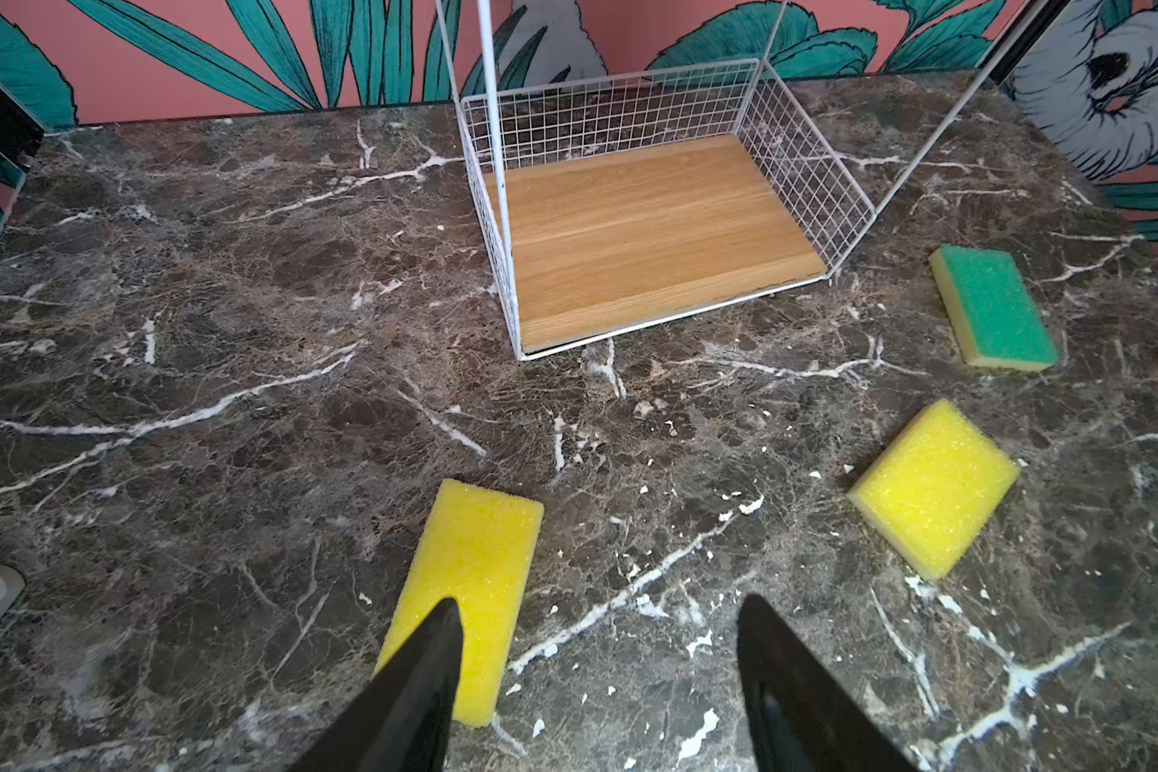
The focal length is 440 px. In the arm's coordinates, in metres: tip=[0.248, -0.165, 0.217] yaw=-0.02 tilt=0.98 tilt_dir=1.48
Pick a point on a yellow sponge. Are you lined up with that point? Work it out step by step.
Yellow sponge: pixel (931, 489)
Where the gripper would land if it went straight down: (558, 631)
Gap right in the picture ≈ 0.262 m
Gap up in the picture ≈ 0.080 m
Picture right, in the arm's axes = (cos(yaw), sin(yaw)) = (cos(-0.02), sin(-0.02)) = (1.000, -0.020)
Picture up, in the arm's axes = (-sin(yaw), cos(yaw)) = (0.020, 1.000)
Move = gap right × picture right + gap up × picture up = 0.262 × (1.000, -0.020) + 0.080 × (0.020, 1.000) = (0.264, 0.075) m
Target = tip + move = (0.248, -0.165) + (0.264, 0.075) = (0.512, -0.090) m
Length of the move = √(0.264² + 0.075²) = 0.274 m
Lined up (within 0.02 m)? 0.274 ≥ 0.02, so no
